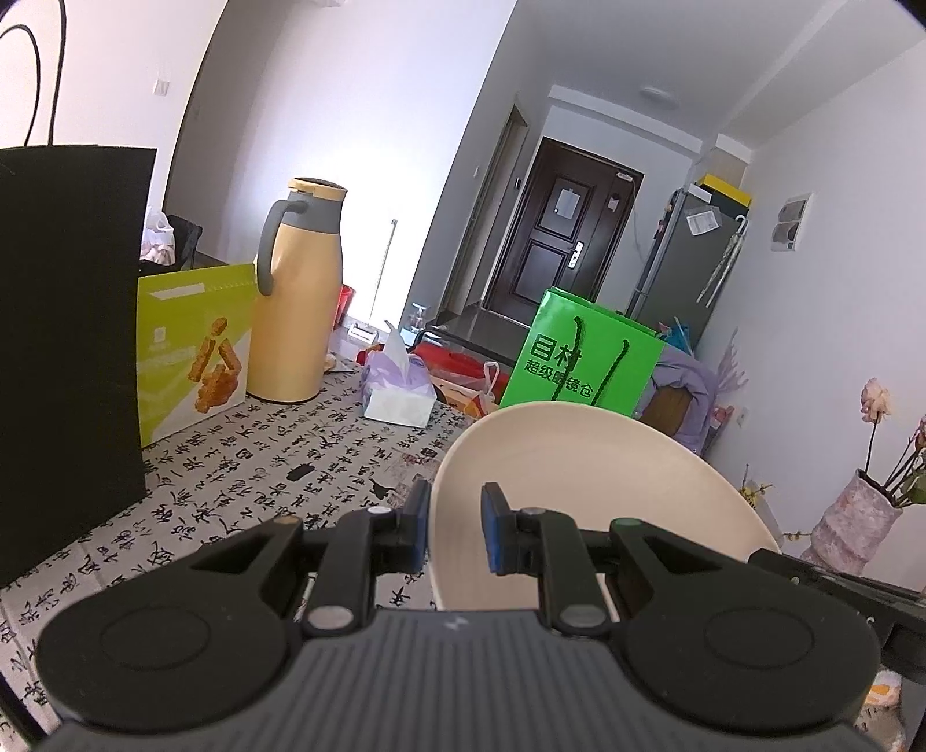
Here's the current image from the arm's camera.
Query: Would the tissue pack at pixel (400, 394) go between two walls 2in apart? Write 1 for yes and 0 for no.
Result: 0
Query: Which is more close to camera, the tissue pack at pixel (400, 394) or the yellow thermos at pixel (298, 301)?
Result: The nearer one is the yellow thermos.
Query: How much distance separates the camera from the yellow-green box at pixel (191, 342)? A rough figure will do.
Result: Looks like 44cm.
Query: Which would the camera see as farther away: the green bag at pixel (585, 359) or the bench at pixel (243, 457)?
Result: I think the green bag.
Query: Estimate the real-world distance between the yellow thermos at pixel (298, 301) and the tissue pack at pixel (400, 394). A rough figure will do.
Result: Straight line: 21cm.
